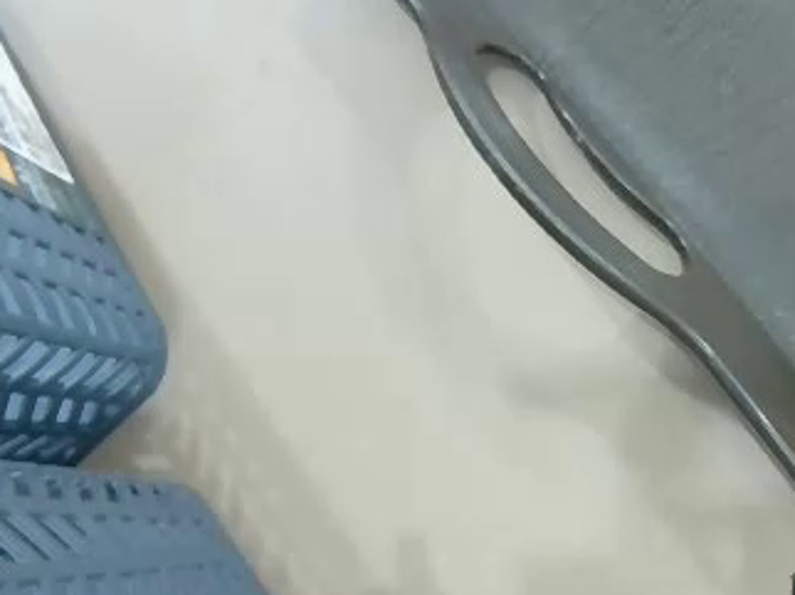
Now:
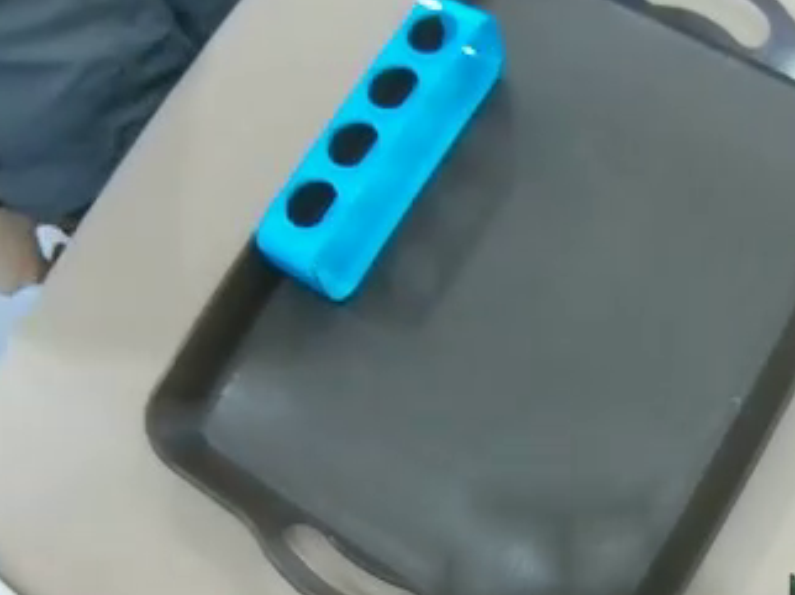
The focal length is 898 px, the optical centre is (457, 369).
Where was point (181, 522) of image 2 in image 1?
[311, 19]
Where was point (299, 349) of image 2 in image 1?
out of view
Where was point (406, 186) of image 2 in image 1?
out of view
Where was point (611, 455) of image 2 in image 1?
out of view
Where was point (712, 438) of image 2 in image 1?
out of view
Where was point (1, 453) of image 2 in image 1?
out of view
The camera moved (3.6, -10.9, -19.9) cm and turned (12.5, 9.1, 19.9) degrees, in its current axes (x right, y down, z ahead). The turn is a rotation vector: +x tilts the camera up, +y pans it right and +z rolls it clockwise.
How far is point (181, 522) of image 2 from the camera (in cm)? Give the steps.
Match in image 1: (311, 19)
Lens distortion: too large to triangulate
Depth by eye ≈ 47.7 cm
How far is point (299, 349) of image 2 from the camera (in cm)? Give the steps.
Match in image 1: out of view, so can't triangulate
Depth by eye ≈ 48.7 cm
